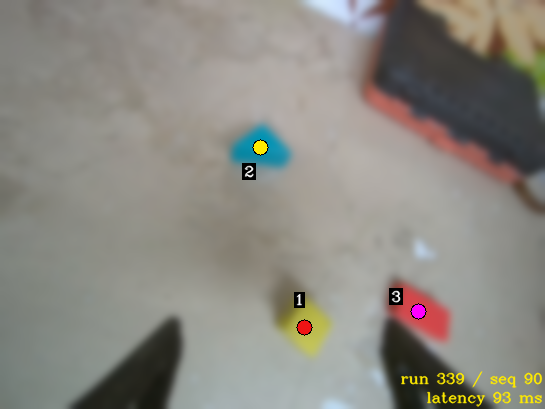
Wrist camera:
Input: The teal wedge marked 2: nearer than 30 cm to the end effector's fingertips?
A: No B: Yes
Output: B
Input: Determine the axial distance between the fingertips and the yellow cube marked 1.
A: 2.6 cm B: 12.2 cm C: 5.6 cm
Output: C
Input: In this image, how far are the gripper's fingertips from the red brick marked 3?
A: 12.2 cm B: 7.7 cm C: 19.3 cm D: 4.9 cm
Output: C
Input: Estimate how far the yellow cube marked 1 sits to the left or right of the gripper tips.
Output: 1.9 cm right.
